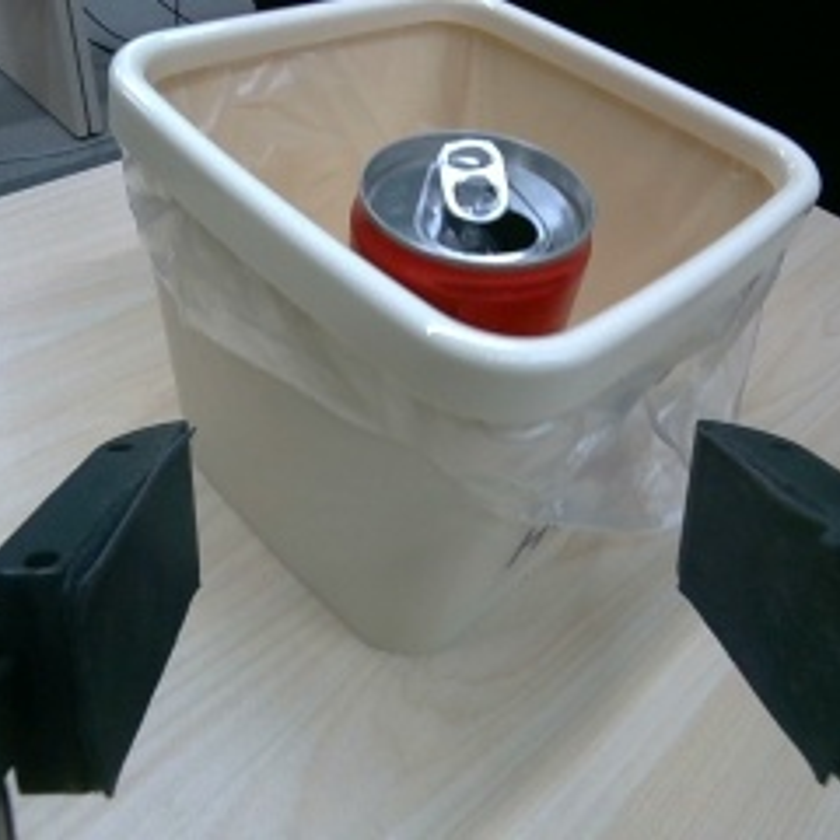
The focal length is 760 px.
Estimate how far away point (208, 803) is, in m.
0.223
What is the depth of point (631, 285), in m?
0.279
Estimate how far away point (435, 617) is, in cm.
23.8
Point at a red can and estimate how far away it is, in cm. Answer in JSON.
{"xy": [470, 215], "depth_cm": 16.9}
